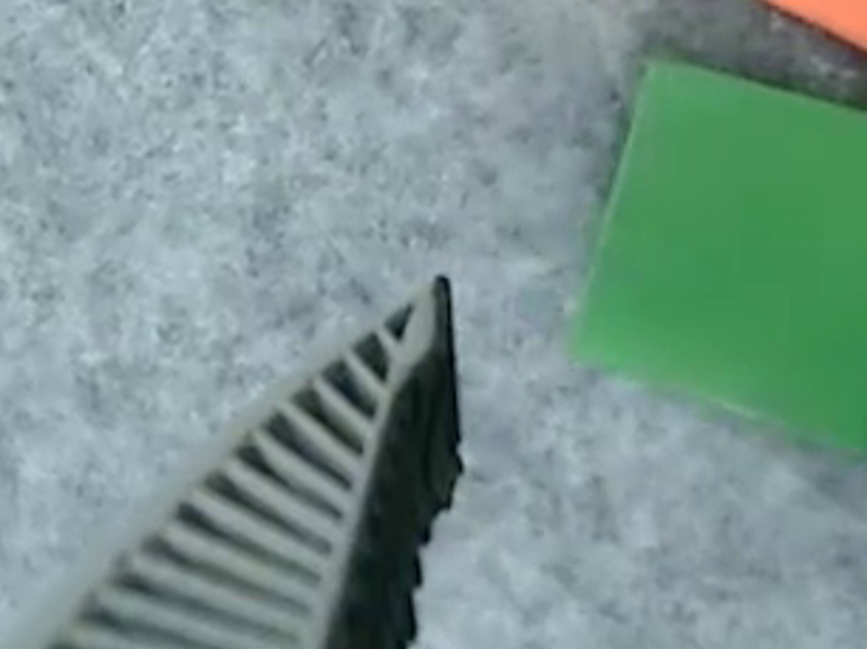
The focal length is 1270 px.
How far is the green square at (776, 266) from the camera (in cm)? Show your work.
Actual size ≈ 3.5 cm
Edges: (738, 412), (820, 99)
Size in pixels = √((820 - 738)² + (412 - 99)²) = 324 px
Depth = focal length × actual size / size in pixels = 1270 × 3.5 / 324 = 13.7 cm
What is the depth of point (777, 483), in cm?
14.7
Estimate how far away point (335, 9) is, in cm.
16.2
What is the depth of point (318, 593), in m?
0.09
